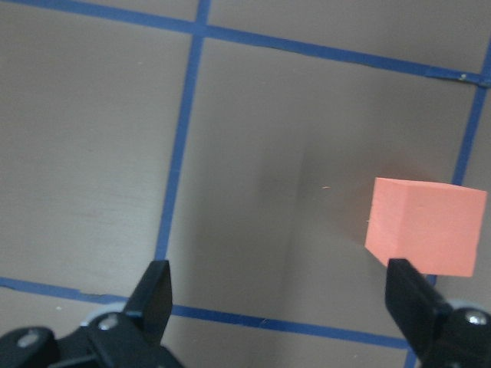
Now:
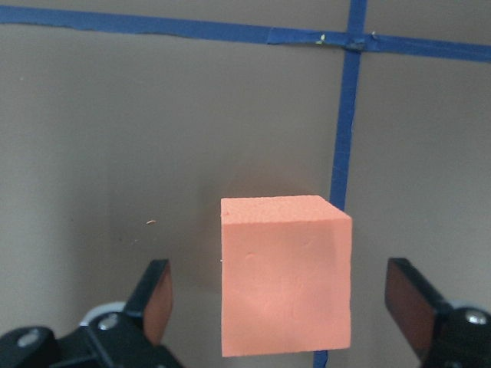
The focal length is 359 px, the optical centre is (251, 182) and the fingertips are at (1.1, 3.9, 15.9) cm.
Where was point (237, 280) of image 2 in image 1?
[409, 222]
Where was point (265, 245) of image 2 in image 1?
[430, 202]
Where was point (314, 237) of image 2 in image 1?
[461, 201]
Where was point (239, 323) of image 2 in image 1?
[407, 249]
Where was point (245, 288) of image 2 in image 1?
[413, 228]
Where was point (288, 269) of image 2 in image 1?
[442, 220]
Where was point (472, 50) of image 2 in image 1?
out of view
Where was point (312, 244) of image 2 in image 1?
[459, 205]
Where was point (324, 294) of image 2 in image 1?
[462, 238]
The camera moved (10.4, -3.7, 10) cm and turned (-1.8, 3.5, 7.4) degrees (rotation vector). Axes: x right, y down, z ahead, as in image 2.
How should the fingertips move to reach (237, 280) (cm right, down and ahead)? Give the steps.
In image 1: (409, 222)
Lens distortion: small
Corrected for the turn = (409, 222) rotated by (1.8, -3.5, -7.4) degrees = (386, 191)
Disparity in x = 386 - 237 = 149 px
Pixels from centre = 386 - 251 = 135 px
Depth = (focal length · move right - pixels from centre · move ahead) / disparity = (359 · 10.4 - 135 · 10) / 149 = (3733.6 - 1350) / 149 = 2383.6 / 149 = 16.0 cm
Right of the camera = (x - centre x) · depth / focal length = (237 - 251) · 16.0 / 359 = -0.6 cm
Down from the camera = (y - centre y) · depth / focal length = (280 - 182) · 16.0 / 359 = 4.4 cm
From the fingertips = (right, down, depth) - fingertips = (-0.6, 4.4, 16.0) - (1.1, 3.9, 15.9) = (-1.7, 0.5, 0.1) cm
If I closed now, would that point be between the fingertips? yes
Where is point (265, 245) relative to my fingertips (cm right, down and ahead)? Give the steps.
In image 1: (430, 202)
Lens distortion: small
Corrected for the turn = (430, 202) rotated by (1.8, -3.5, -7.4) degrees = (404, 169)
Disparity in x = 404 - 265 = 139 px
Pixels from centre = 404 - 251 = 153 px
Depth = (focal length · move right - pixels from centre · move ahead) / disparity = (359 · 10.4 - 153 · 10) / 139 = (3733.6 - 1530) / 139 = 2203.6 / 139 = 15.9 cm
Right of the camera = (x - centre x) · depth / focal length = (265 - 251) · 15.9 / 359 = 0.6 cm
Down from the camera = (y - centre y) · depth / focal length = (245 - 182) · 15.9 / 359 = 2.8 cm
From the fingertips = (right, down, depth) - fingertips = (0.6, 2.8, 15.9) - (1.1, 3.9, 15.9) = (-0.5, -1.1, 0.0) cm
If I closed now, would that point be between the fingertips? maybe
